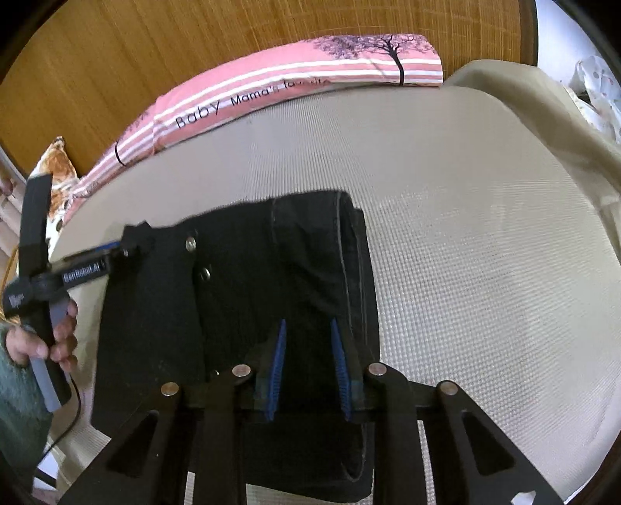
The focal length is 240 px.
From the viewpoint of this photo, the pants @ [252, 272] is 138 millimetres away.
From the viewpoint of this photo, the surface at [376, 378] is 73 millimetres away.
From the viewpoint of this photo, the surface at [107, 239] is 287 millimetres away.
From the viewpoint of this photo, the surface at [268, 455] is 104 millimetres away.
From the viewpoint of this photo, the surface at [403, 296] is 152 millimetres away.
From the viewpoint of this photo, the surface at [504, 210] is 162 millimetres away.
